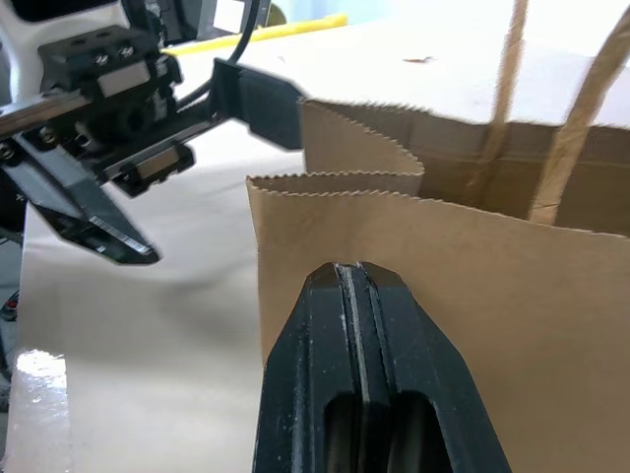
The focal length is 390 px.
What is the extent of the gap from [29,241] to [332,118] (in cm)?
26.1

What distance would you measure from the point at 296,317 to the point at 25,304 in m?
0.240

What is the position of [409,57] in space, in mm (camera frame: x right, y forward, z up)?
(153, 588, 273)

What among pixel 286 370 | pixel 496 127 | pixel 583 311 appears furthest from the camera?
pixel 496 127

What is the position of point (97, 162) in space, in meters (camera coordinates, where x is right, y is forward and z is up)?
(-0.091, 0.166, 0.032)

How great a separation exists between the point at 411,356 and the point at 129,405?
16.9cm

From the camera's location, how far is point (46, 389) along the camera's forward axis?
19.1cm

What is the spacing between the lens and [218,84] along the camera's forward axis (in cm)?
18.1

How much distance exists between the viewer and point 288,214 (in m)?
0.096

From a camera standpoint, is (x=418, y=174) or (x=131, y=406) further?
(x=131, y=406)

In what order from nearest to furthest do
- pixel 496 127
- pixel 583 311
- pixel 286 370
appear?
pixel 286 370
pixel 583 311
pixel 496 127

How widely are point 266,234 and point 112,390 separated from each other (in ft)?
0.477

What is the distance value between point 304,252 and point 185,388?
125 millimetres

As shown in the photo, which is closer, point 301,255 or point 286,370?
point 286,370

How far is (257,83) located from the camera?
171 millimetres

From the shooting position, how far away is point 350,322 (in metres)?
0.068

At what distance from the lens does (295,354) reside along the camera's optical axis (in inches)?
2.55

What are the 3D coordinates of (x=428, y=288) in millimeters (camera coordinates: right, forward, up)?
(29, 96, -13)

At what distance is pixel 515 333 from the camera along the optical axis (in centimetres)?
9.5

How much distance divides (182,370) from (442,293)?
5.78 inches

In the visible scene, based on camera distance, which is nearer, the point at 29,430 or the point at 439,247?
the point at 439,247

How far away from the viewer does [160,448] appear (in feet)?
0.545

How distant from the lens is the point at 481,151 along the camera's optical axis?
14.7 centimetres
